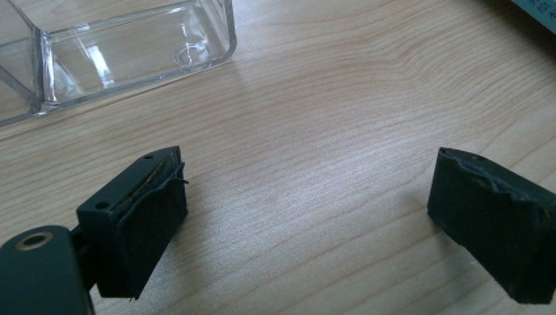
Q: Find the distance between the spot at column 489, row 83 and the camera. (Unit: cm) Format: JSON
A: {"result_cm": 12.2}
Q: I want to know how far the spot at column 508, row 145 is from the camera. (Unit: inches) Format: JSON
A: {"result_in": 4.3}
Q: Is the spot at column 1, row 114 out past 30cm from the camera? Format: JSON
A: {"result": false}
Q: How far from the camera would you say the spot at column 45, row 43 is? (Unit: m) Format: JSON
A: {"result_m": 0.134}
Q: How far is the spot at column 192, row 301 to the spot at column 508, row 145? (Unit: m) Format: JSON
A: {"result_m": 0.127}
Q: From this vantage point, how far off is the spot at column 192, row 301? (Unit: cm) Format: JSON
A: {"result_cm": 8.6}
